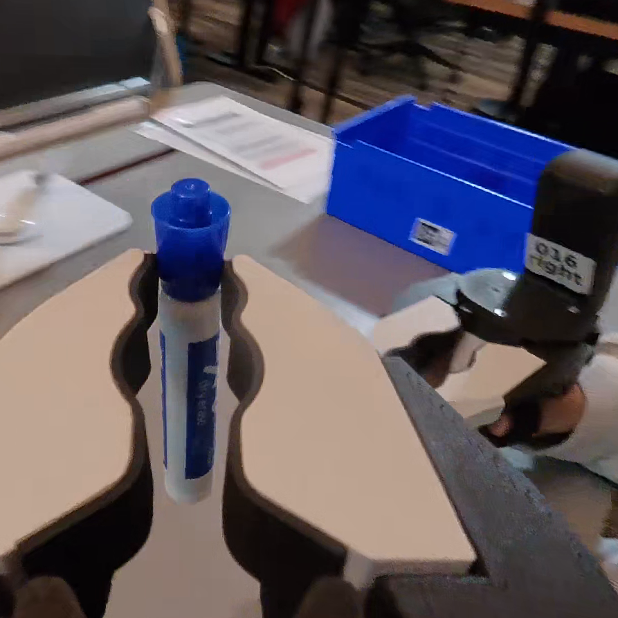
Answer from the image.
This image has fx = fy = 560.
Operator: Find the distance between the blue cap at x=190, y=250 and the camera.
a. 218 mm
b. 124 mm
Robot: b
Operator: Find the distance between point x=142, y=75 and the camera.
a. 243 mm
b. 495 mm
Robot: b
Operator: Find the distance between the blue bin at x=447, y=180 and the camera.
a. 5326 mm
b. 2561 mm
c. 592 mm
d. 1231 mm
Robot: c
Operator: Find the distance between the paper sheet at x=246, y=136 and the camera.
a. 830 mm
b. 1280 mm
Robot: a
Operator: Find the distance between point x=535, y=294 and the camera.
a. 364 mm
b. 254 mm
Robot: a
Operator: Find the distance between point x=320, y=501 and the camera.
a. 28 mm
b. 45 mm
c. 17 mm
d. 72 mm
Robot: d
